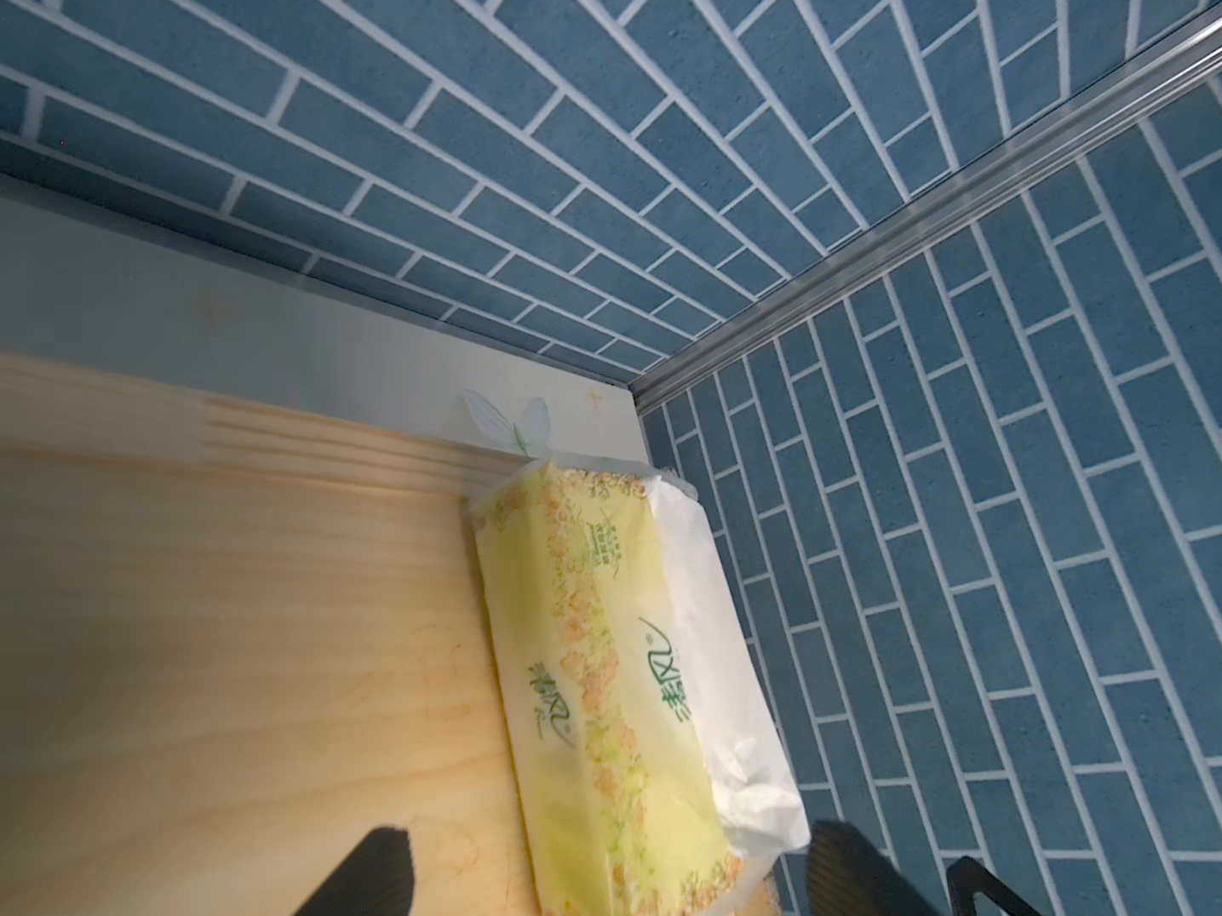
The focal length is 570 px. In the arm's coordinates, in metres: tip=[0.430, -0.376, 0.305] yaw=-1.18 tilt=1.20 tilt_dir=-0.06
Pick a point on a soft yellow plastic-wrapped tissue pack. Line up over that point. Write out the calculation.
Soft yellow plastic-wrapped tissue pack: pixel (635, 860)
Going straight down, the gripper lands at: (387, 844)
Offset right in the image ≈ 0.048 m
Offset up in the image ≈ -0.004 m
Image right, in the arm's axes = (cos(yaw), sin(yaw)) = (cos(-1.18), sin(-1.18)) = (0.381, -0.925)
Image up, in the arm's axes = (-sin(yaw), cos(yaw)) = (0.925, 0.381)
Move = offset right * image right + offset up * image up = 0.048 * (0.381, -0.925) + (-0.004) * (0.925, 0.381) = (0.015, -0.046) m
Target = tip + move = (0.430, -0.376) + (0.015, -0.046) = (0.445, -0.422) m
Length of the move = sqrt(0.015^2 + (-0.046)^2) = 0.048 m
Lined up to begin with (within 0.02 m)? 0.048 >= 0.02, so no
